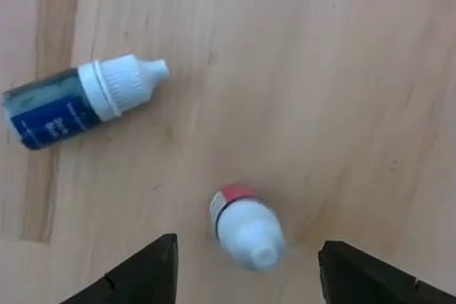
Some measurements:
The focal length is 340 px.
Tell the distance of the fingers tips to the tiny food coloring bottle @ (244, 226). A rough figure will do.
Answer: 2 centimeters
